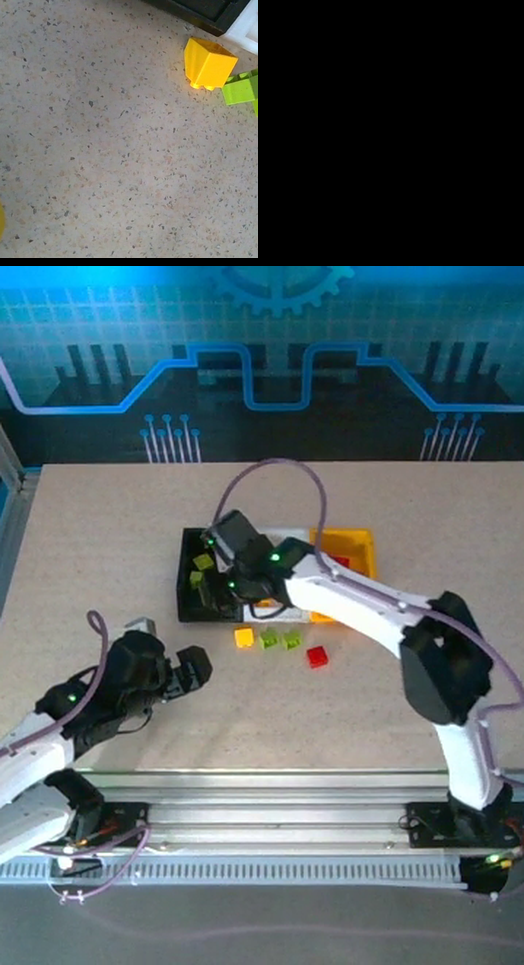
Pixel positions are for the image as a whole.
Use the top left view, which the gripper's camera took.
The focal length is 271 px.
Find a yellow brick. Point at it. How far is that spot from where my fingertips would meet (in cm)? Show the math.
Where the fingertips would meet: pixel (135, 211), depth: about 9.3 cm
Yellow brick: pixel (208, 62), depth: about 21.2 cm
Ahead = object depth - fingertip depth = 21.2 - 9.3 = 11.9 cm
Right of the fingertips: about 5.9 cm
Down from the fingertips: about -7.3 cm
Distance = sqrt(ahead^2 + right^2 + down^2) = sqrt(11.9^2 + 5.9^2 + (-7.3)^2) = 15.2 cm
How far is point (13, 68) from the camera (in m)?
0.169
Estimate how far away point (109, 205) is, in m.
0.188
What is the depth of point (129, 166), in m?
0.199
